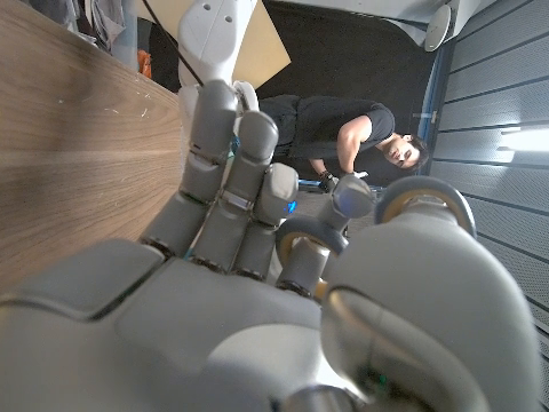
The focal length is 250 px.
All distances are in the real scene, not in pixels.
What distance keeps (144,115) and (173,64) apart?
170.5 centimetres

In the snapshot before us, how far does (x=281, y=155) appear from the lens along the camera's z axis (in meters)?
1.62

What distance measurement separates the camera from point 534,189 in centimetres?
121.7

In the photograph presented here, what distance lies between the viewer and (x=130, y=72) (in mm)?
369

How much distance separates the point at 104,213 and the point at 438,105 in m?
2.31

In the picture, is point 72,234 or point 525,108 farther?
point 525,108

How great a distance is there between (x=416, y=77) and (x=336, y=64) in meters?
0.62

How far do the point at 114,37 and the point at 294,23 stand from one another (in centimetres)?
120.3

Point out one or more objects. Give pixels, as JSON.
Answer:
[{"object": "person", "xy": [365, 119]}]

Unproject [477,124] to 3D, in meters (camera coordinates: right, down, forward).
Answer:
(1.304, -0.483, 1.596)

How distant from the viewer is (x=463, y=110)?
171.5cm

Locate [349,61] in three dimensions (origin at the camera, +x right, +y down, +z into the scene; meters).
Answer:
(0.567, -1.003, 1.925)

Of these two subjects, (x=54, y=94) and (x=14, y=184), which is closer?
(x=14, y=184)

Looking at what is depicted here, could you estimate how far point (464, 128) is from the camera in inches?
66.54

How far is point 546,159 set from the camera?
1175 millimetres

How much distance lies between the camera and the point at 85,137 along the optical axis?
287 mm

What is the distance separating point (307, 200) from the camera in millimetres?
2054

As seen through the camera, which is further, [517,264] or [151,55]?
[151,55]
